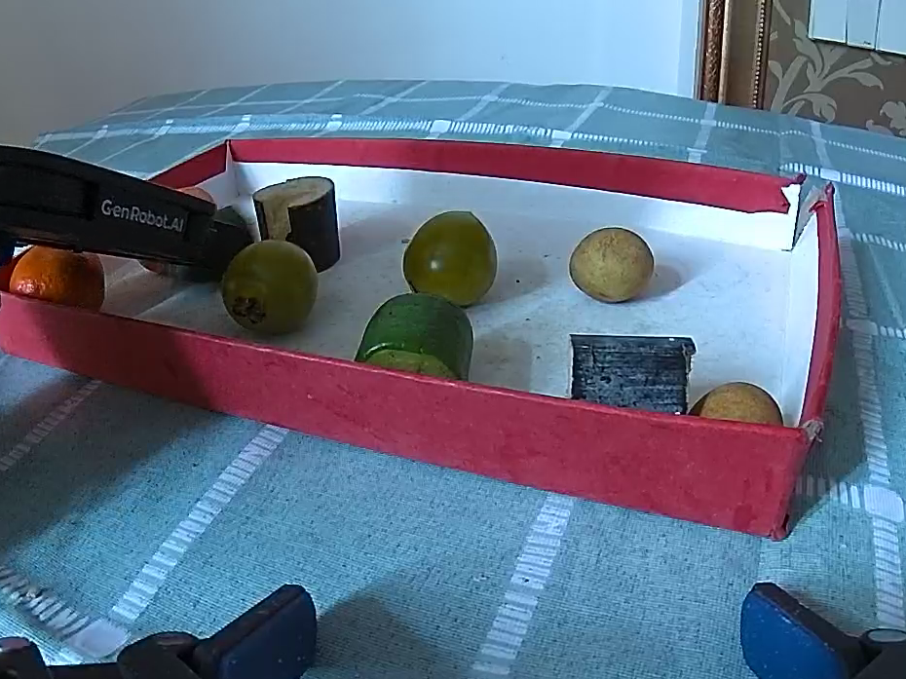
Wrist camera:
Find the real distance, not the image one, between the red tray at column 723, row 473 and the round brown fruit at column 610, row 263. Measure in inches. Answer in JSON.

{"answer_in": 4.5}

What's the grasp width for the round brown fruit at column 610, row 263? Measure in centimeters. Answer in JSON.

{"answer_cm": 2.9}

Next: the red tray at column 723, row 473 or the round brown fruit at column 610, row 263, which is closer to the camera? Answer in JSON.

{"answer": "red tray"}

